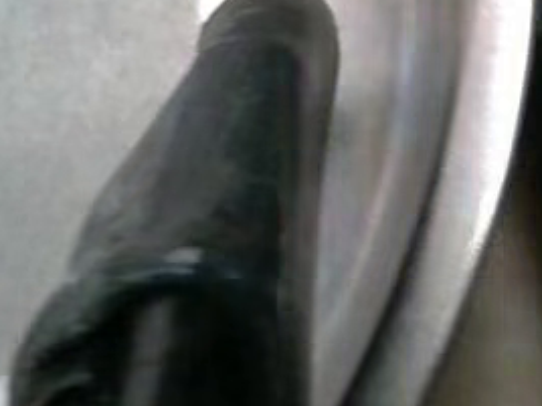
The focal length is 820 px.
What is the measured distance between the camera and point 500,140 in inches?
2.51

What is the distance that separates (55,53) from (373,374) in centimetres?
9.6

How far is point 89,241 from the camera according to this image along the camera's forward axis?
0.069 m

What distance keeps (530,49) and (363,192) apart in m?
0.036

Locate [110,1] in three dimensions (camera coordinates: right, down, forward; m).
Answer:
(-0.026, -0.034, 0.139)

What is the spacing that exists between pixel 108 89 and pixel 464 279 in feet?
0.279

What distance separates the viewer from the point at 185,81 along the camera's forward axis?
7.6cm

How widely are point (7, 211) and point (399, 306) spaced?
8.4 centimetres

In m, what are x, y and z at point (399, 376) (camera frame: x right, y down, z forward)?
(0.010, 0.013, 0.064)

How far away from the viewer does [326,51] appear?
8.2 cm

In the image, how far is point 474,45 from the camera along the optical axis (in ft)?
0.220

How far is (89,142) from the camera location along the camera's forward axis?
131 mm

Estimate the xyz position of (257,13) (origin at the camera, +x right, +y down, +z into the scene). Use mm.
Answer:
(-1, -19, 82)

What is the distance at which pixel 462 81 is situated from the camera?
67 mm

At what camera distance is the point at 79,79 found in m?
0.138

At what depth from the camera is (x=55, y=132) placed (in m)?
0.136
